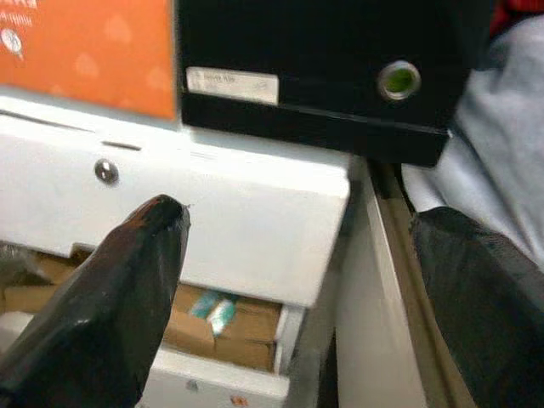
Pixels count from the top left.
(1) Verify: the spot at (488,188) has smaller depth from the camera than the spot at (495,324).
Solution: No.
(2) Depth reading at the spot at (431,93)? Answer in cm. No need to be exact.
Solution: 24 centimetres.
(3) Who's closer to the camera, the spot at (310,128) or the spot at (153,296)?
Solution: The spot at (153,296).
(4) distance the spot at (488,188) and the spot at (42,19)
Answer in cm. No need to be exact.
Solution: 37 centimetres.
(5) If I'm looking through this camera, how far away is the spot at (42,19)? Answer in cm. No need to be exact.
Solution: 26 centimetres.
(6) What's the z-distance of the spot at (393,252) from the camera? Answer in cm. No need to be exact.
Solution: 27 centimetres.
